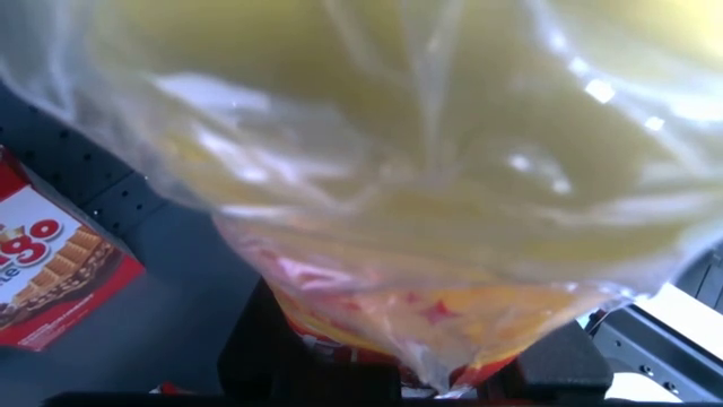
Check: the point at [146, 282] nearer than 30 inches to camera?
Yes
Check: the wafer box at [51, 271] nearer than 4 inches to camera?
No
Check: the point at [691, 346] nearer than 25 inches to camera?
Yes
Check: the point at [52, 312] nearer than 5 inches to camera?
No
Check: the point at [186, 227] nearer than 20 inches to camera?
Yes
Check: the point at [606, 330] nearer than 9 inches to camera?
No
